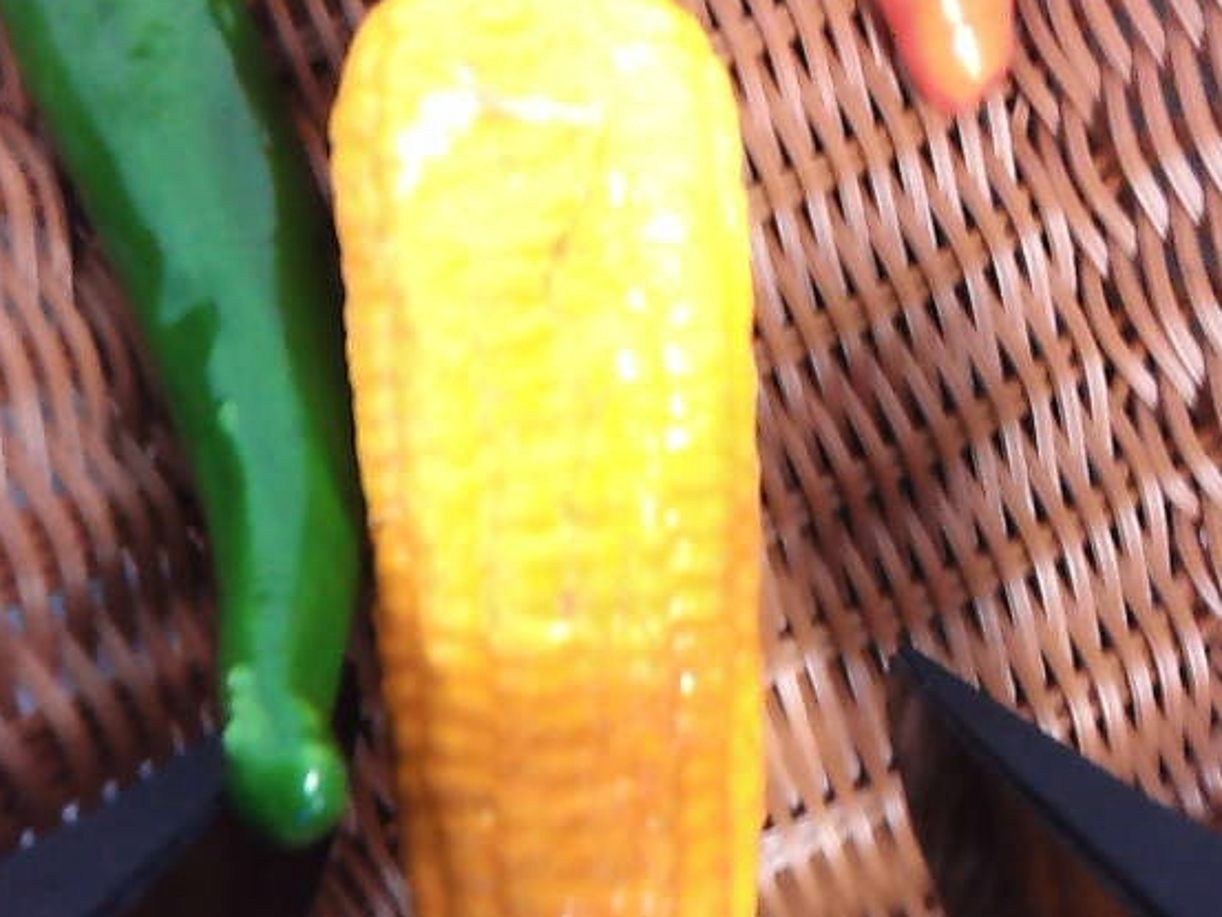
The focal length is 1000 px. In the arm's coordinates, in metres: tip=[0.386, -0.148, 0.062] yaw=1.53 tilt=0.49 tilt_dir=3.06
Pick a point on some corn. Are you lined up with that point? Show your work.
Corn: pixel (553, 460)
Where the gripper would land: (634, 679)
Gap right in the image ≈ -0.009 m
Gap up in the image ≈ 0.024 m
Image right, in the arm's axes = (cos(yaw), sin(yaw)) = (cos(1.53), sin(1.53)) = (0.041, 0.999)
Image up, in the arm's axes = (-sin(yaw), cos(yaw)) = (-0.999, 0.041)
Move = gap right * image right + gap up * image up = -0.009 * (0.041, 0.999) + 0.024 * (-0.999, 0.041) = (-0.024, -0.008) m
Goal = tip + move = (0.386, -0.148) + (-0.024, -0.008) = (0.362, -0.156) m
Length of the move = sqrt((-0.024)^2 + (-0.008)^2) = 0.025 m
Lined up (within 0.02 m)? 0.025 >= 0.02, so no
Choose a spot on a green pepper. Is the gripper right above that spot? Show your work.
Green pepper: pixel (188, 330)
Where the gripper would land: (634, 679)
Gap right in the image ≈ -0.051 m
Gap up in the image ≈ 0.040 m
Image right, in the arm's axes = (cos(yaw), sin(yaw)) = (cos(1.53), sin(1.53)) = (0.041, 0.999)
Image up, in the arm's axes = (-sin(yaw), cos(yaw)) = (-0.999, 0.041)
Move = gap right * image right + gap up * image up = -0.051 * (0.041, 0.999) + 0.040 * (-0.999, 0.041) = (-0.042, -0.049) m
Goal = tip + move = (0.386, -0.148) + (-0.042, -0.049) = (0.344, -0.197) m
Length of the move = sqrt((-0.042)^2 + (-0.049)^2) = 0.065 m
Lined up (within 0.02 m)? 0.065 >= 0.02, so no
